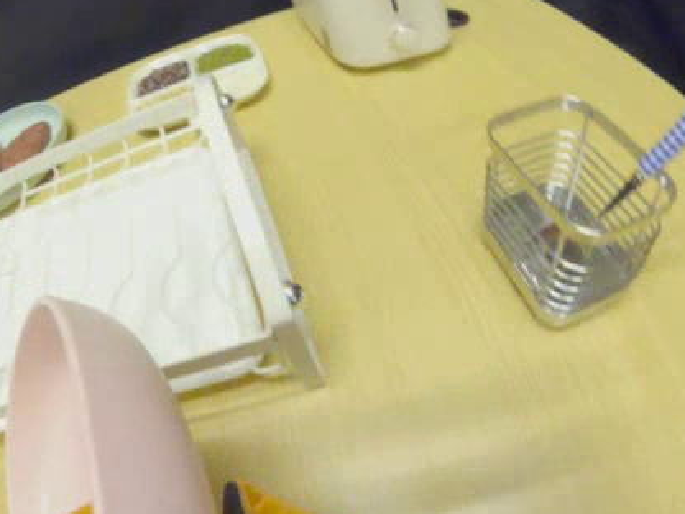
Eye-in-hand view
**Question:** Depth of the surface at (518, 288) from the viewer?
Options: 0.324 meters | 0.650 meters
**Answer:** 0.324 meters

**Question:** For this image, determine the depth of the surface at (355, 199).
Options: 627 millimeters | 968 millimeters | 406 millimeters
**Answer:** 406 millimeters

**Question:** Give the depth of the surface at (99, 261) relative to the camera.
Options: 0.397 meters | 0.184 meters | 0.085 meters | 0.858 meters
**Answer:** 0.397 meters

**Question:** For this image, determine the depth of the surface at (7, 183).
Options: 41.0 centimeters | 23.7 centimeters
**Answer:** 41.0 centimeters

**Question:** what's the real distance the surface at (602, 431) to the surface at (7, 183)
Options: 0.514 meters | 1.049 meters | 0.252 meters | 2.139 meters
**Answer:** 0.514 meters

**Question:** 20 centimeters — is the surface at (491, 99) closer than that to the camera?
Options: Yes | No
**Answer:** No

